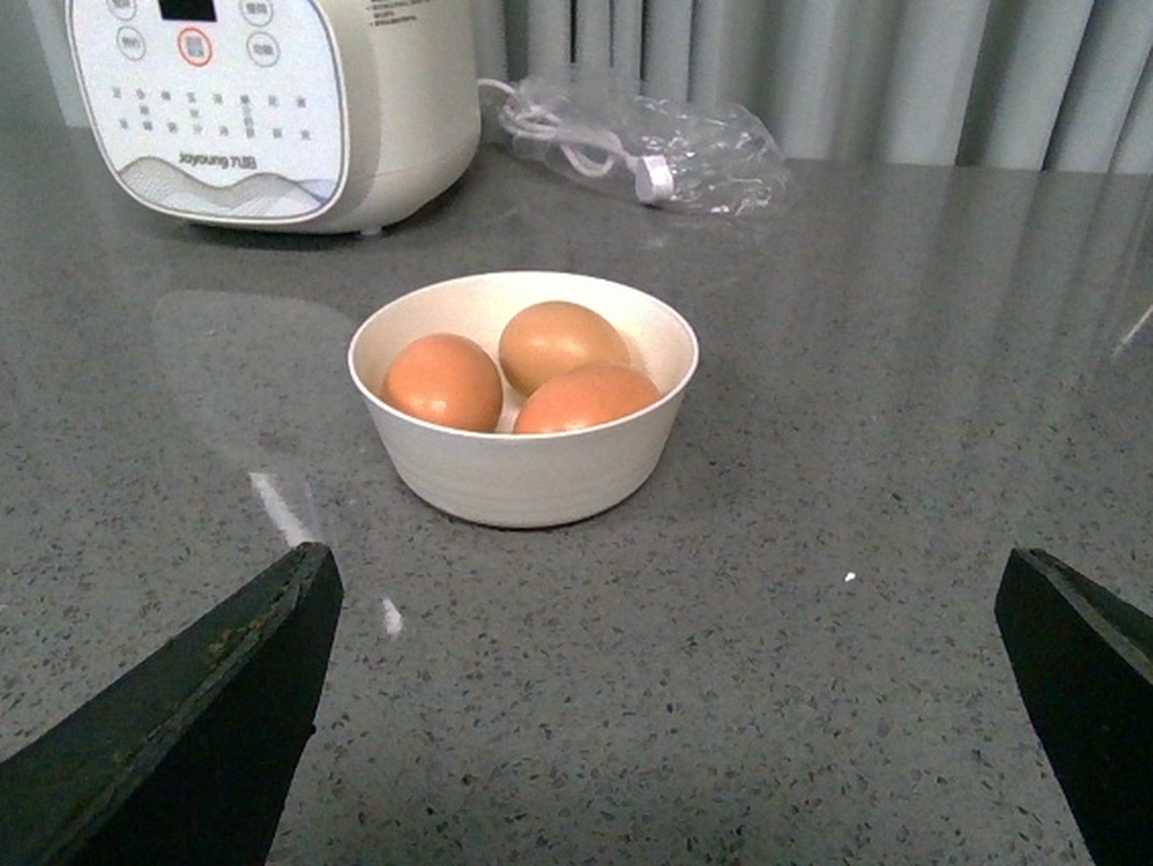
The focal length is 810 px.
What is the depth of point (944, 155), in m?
0.684
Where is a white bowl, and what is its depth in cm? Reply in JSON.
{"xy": [498, 479], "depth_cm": 24.7}
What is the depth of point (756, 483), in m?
0.293
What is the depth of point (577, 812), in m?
0.186
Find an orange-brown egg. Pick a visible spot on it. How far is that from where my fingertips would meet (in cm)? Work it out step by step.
Where the fingertips would meet: pixel (652, 569), depth ≈ 10.0 cm
Orange-brown egg: pixel (593, 396), depth ≈ 25.8 cm
Ahead = object depth − fingertip depth = 25.8 − 10.0 = 15.8 cm
Right of the fingertips ≈ -0.6 cm
Down from the fingertips ≈ -2.0 cm
Straight-line distance = √(ahead² + right² + down²) = √(15.8² + (-0.6)² + (-2.0)²) = 15.9 cm
